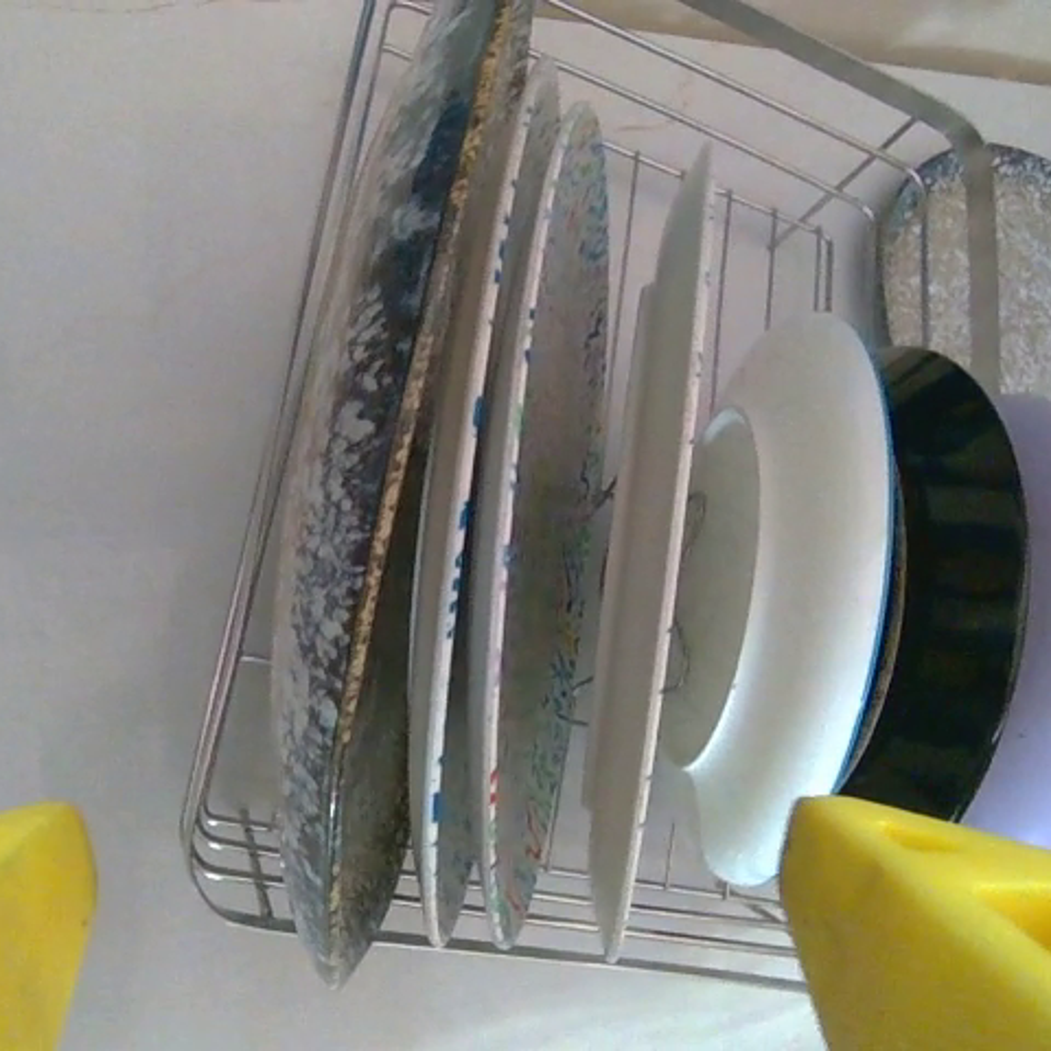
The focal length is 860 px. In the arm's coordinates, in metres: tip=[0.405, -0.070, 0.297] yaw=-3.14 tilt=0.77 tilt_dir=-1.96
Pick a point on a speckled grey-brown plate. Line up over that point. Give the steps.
Speckled grey-brown plate: at (355, 471)
Where the gripper would land: (333, 813)
Gap right in the image ~ -0.004 m
Gap up in the image ~ 0.049 m
Image right, in the arm's axes = (cos(yaw), sin(yaw)) = (cos(-3.14), sin(-3.14)) = (-1.000, -0.002)
Image up, in the arm's axes = (-sin(yaw), cos(yaw)) = (0.002, -1.000)
Move = gap right * image right + gap up * image up = -0.004 * (-1.000, -0.002) + 0.049 * (0.002, -1.000) = (0.004, -0.049) m
Goal = tip + move = (0.405, -0.070) + (0.004, -0.049) = (0.409, -0.119) m
Distance to move = sqrt(0.004**2 + (-0.049)**2) = 0.049 m
Lined up to begin with (within 0.02 m)? 0.049 >= 0.02, so no
